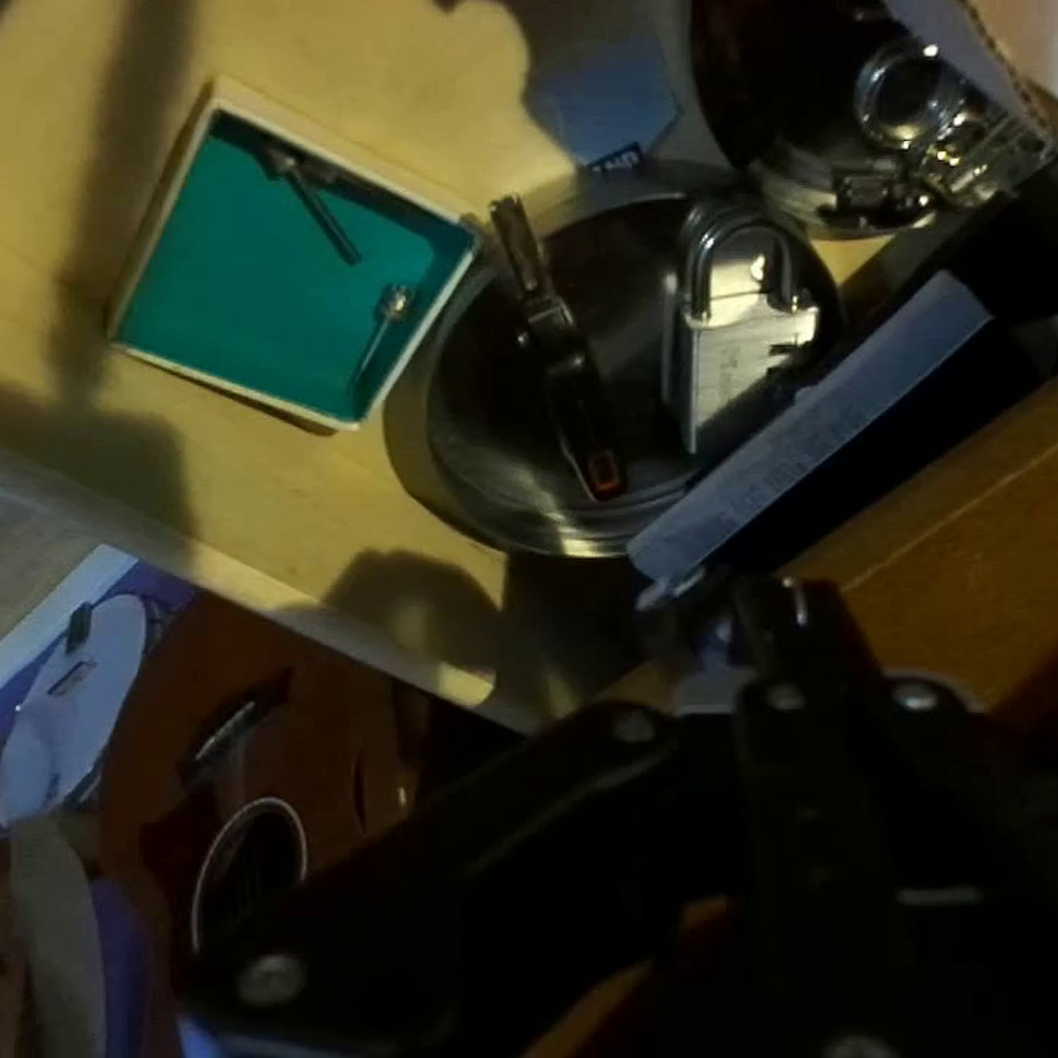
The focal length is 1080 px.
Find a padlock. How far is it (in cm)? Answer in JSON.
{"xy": [741, 329], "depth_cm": 31.5}
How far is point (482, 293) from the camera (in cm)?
28.0
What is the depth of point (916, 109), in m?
0.286
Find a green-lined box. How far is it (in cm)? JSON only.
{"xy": [278, 263], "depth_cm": 27.5}
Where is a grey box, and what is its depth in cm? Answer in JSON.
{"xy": [822, 425], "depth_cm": 30.3}
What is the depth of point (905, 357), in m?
0.293
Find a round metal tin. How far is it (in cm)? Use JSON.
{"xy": [526, 484], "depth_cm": 33.8}
